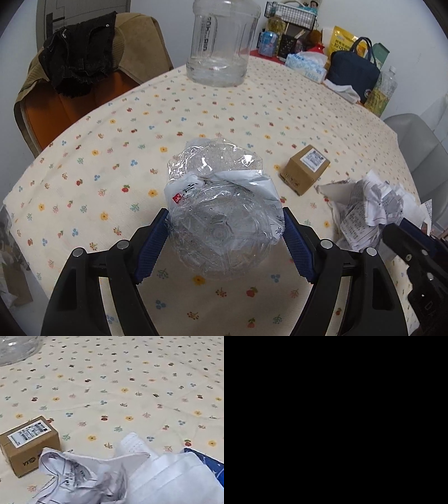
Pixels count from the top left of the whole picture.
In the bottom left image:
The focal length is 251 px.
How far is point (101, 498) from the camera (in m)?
0.134
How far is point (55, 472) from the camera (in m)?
0.143
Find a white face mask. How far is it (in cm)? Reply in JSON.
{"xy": [181, 498], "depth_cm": 13.4}
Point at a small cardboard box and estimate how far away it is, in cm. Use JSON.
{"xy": [29, 444], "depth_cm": 19.5}
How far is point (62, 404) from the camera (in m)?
0.274
